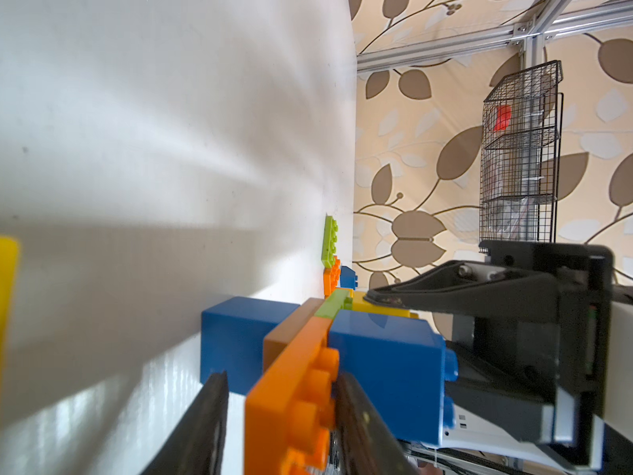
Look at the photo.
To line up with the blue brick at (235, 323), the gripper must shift left.
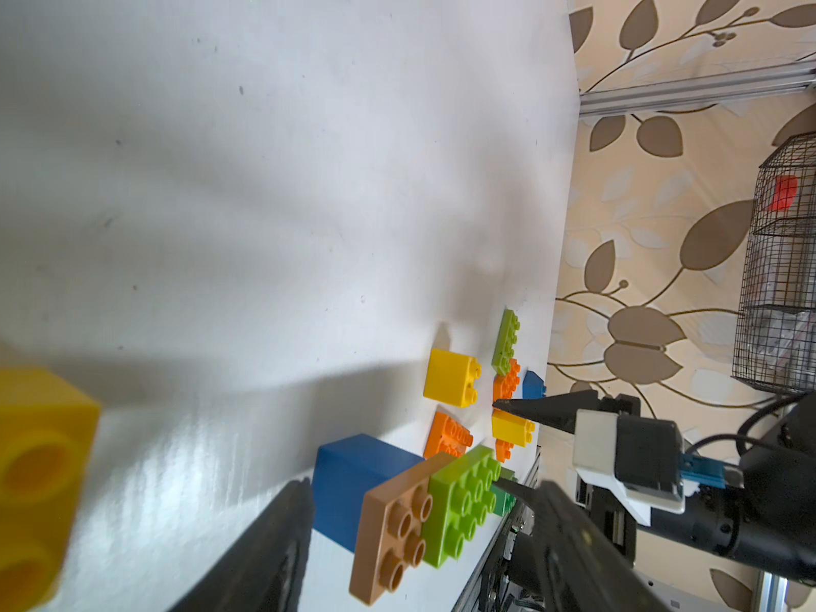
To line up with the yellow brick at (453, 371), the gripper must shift right.
